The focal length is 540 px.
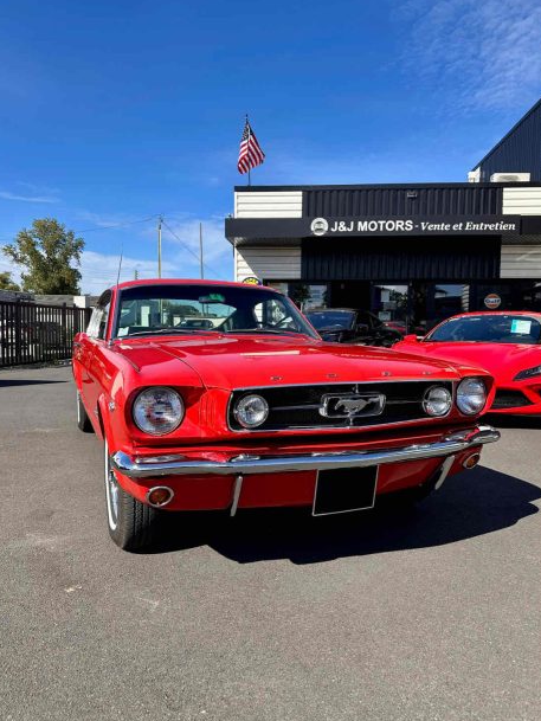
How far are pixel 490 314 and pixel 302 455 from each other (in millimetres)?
5763

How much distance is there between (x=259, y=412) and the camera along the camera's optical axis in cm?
243

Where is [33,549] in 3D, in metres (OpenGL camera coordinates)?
(-1.25, -1.00, -2.84)

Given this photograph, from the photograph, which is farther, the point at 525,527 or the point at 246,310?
the point at 246,310

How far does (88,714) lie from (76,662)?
28 cm

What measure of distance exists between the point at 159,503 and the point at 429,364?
160 centimetres

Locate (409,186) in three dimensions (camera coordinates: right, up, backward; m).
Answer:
(3.42, 4.30, -13.28)

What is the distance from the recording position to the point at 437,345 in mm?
6761

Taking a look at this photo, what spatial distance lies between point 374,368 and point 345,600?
1.08 m

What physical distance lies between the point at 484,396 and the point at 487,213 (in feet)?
38.1

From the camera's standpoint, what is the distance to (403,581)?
2.52 meters

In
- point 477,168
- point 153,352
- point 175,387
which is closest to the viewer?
point 175,387

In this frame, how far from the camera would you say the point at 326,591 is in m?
2.44

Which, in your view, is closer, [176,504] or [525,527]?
[176,504]

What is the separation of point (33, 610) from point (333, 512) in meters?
1.37

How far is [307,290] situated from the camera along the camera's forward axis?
1422 centimetres

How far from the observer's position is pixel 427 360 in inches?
120

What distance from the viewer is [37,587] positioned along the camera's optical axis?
2439mm

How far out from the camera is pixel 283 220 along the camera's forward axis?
41.4 feet

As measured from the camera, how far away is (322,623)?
86.3 inches

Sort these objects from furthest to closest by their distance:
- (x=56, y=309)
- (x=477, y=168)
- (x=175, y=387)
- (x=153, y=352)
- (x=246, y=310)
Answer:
(x=477, y=168), (x=56, y=309), (x=246, y=310), (x=153, y=352), (x=175, y=387)

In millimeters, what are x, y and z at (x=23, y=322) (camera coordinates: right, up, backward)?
(-6324, 970, -13754)

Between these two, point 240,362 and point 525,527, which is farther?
point 525,527
